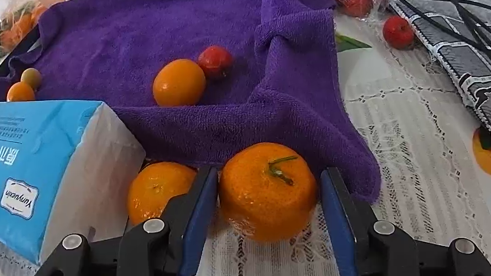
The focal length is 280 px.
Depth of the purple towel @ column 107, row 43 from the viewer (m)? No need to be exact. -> 0.26 m
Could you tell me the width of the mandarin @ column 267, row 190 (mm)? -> 38 mm
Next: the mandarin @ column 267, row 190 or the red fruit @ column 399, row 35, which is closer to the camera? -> The mandarin
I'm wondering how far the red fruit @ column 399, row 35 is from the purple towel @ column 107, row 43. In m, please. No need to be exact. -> 0.28 m
